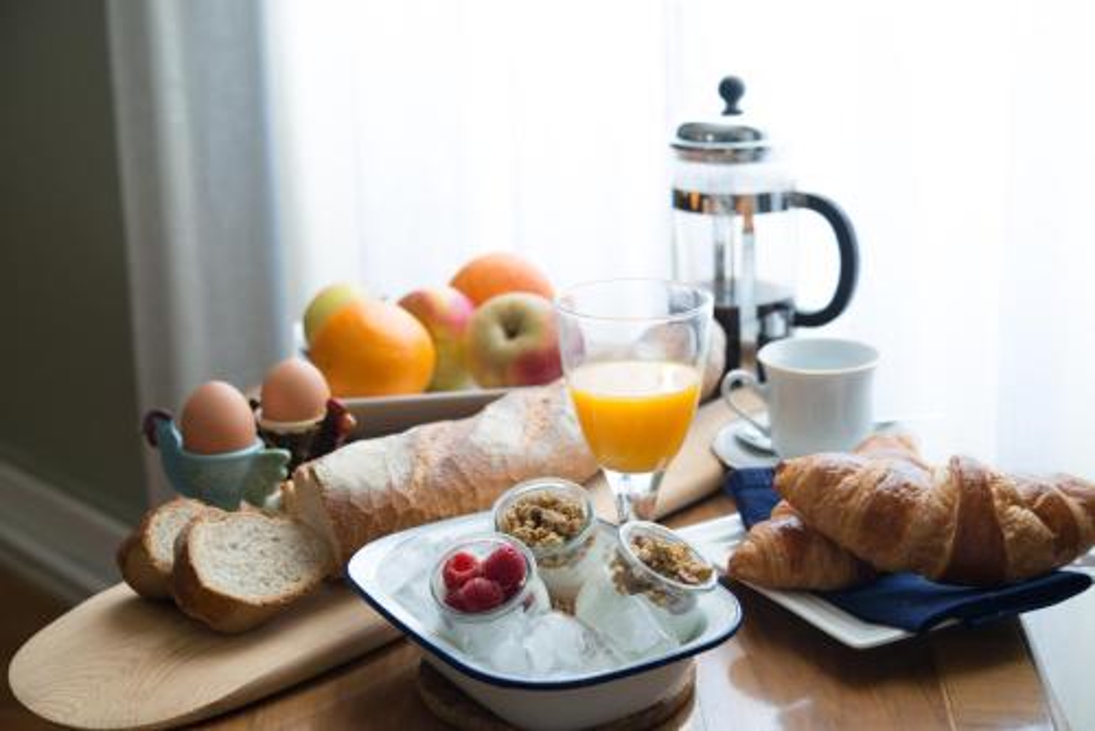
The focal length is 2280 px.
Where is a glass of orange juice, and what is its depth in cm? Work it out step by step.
Position in the image: (634, 377)
Edges: (634, 281), (636, 517)
Apparent size = √((636 - 634)² + (517 - 281)²) = 236 px
Real size ≈ 14.1 cm
Depth = focal length × real size / apparent size = 2280 × 14.1 / 236 = 136.2 cm
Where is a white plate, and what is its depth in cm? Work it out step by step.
Position in the image: (793, 600)
Edges: (688, 526), (885, 644)
Apparent size = √((885 - 688)² + (644 - 526)²) = 230 px
Real size ≈ 12.9 cm
Depth = focal length × real size / apparent size = 2280 × 12.9 / 230 = 127.9 cm
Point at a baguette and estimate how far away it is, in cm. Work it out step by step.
Position in the image: (439, 469)
Edges: (290, 513), (577, 425)
Apparent size = √((577 - 290)² + (513 - 425)²) = 300 px
Real size ≈ 18.3 cm
Depth = focal length × real size / apparent size = 2280 × 18.3 / 300 = 139.1 cm
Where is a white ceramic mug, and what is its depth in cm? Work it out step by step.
Position in the image: (811, 392)
Edges: (723, 397), (870, 392)
Apparent size = √((870 - 723)² + (397 - 392)²) = 147 px
Real size ≈ 9.2 cm
Depth = focal length × real size / apparent size = 2280 × 9.2 / 147 = 142.7 cm
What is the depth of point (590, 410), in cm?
136.5
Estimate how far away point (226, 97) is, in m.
2.056
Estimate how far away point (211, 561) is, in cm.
130.0
